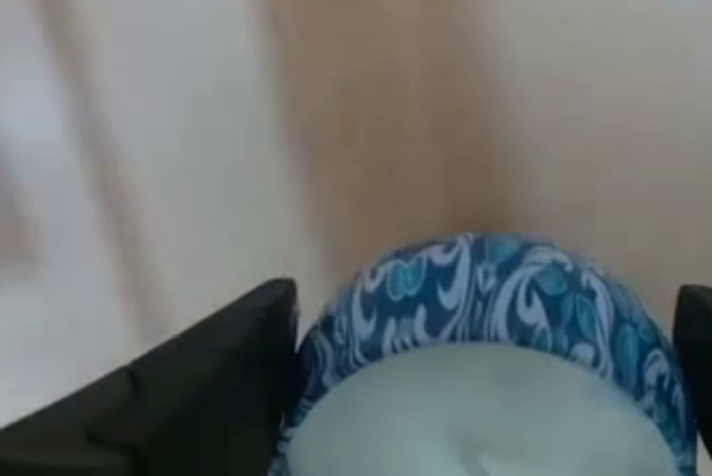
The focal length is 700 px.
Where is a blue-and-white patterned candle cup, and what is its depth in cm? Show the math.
Position in the image: (487, 459)
Edges: (297, 406), (689, 406)
Size in the image = 689 − 297 = 392 px
Physical size ≈ 4.9 cm
Distance = focal length × physical size / size in the image = 700 × 4.9 / 392 = 8.8 cm
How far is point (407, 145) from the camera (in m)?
0.120
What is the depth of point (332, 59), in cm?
11.9
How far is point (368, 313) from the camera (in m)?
0.087
